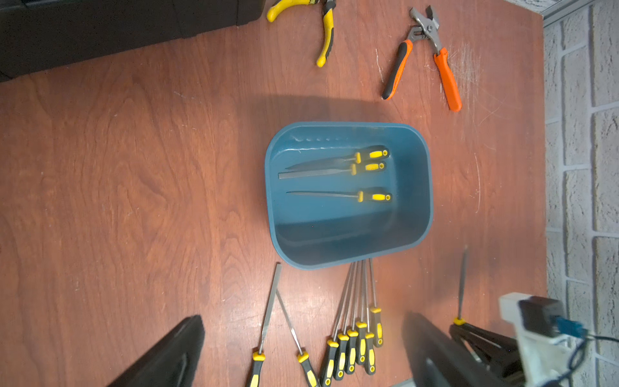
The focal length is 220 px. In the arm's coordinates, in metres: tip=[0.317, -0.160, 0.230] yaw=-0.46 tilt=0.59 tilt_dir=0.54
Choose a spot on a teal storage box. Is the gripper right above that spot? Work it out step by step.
Teal storage box: pixel (335, 244)
Going straight down, the gripper lands at: (251, 242)
Gap right in the image ≈ 0.123 m
Gap up in the image ≈ -0.008 m
Image right, in the arm's axes = (cos(yaw), sin(yaw)) = (cos(-0.46), sin(-0.46)) = (0.896, -0.444)
Image up, in the arm's axes = (-sin(yaw), cos(yaw)) = (0.444, 0.896)
Move = gap right × image right + gap up × image up = 0.123 × (0.896, -0.444) + (-0.008) × (0.444, 0.896) = (0.107, -0.062) m
New position = tip + move = (0.317, -0.160) + (0.107, -0.062) = (0.424, -0.222) m
Distance to move = √(0.107² + (-0.062)²) = 0.124 m
Lined up (within 0.02 m)? 0.124 ≥ 0.02, so no
